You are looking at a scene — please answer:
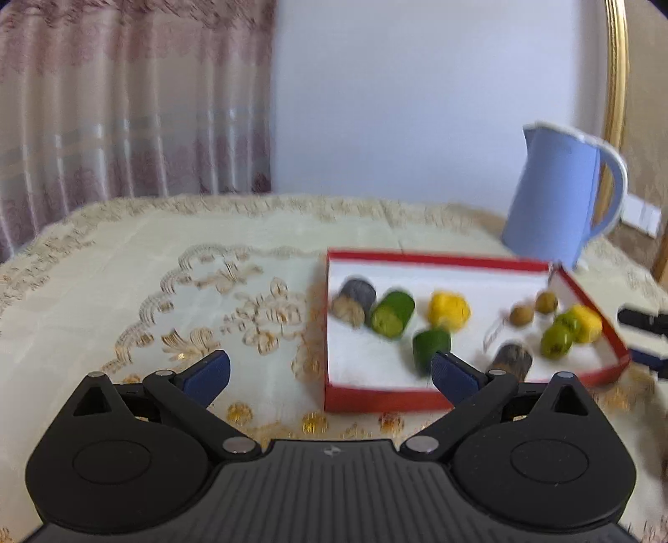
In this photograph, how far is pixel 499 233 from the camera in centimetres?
52.8

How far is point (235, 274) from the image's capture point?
34.9 centimetres

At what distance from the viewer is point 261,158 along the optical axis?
1266 mm

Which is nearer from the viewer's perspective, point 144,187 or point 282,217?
point 282,217

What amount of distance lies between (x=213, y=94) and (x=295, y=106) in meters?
0.339

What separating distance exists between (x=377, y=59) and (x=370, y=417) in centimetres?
113.0

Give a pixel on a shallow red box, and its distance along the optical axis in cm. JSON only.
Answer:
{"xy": [375, 402], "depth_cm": 19.4}

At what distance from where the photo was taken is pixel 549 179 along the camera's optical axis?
37.9 cm

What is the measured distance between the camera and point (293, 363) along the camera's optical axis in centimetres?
24.3

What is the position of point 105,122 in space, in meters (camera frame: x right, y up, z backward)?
(-0.612, 0.421, -0.604)

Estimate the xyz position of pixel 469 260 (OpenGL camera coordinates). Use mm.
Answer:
(166, 20, -350)

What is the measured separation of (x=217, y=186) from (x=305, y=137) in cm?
40.4

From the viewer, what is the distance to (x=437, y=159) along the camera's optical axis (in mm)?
1003

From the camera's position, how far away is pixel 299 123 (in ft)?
3.769

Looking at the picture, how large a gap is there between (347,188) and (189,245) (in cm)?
89.7

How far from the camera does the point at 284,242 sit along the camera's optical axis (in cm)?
42.5

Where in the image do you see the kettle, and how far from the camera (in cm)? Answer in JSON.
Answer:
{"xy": [555, 196], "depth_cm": 38.1}

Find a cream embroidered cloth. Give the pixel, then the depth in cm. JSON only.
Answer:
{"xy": [188, 292], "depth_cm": 31.3}

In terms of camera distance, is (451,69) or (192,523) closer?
(192,523)

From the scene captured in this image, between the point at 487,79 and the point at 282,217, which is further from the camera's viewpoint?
the point at 487,79
